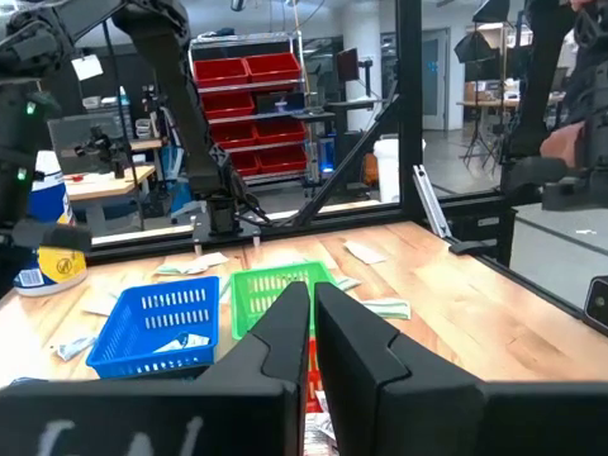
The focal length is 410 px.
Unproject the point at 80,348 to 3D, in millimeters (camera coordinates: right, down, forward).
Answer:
(-261, 141, 457)

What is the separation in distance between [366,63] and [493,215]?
3097mm

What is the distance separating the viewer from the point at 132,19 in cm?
51.4

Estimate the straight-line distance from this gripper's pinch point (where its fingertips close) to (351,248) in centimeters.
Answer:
58.4

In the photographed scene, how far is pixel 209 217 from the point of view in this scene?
743 millimetres

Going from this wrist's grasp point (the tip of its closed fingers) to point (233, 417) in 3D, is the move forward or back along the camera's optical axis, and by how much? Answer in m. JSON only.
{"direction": "back", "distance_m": 0.075}

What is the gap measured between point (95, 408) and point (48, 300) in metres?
0.659

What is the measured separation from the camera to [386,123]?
2.513 ft

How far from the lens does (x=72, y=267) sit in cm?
62.0

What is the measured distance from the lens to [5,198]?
1.039 feet

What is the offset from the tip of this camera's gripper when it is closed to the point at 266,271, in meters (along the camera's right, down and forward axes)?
(-0.048, 0.032, 0.378)

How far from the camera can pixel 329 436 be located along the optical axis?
0.293 metres

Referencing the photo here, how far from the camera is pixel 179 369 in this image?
34.1 cm

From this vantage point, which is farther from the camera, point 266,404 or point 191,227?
point 191,227

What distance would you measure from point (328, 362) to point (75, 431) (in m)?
0.062

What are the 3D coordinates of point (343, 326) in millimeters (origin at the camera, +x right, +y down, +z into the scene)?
(8, 19, 80)

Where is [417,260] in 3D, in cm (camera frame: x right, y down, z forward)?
(16.8, 4.8, 62.7)

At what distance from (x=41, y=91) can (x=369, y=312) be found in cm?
39.1

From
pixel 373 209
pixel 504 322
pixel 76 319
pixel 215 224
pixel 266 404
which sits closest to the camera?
pixel 266 404

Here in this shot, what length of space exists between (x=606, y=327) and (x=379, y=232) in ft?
1.271

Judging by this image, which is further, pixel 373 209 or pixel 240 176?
pixel 373 209

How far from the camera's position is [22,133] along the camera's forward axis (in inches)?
12.89

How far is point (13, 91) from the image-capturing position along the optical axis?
0.322m

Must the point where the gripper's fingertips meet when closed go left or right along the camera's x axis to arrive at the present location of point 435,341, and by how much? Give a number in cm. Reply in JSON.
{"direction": "right", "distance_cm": 13.2}

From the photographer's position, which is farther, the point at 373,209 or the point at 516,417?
the point at 373,209

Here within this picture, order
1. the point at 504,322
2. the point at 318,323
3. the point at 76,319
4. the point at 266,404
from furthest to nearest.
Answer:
the point at 76,319 > the point at 504,322 > the point at 318,323 > the point at 266,404

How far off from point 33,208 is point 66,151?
2.097m
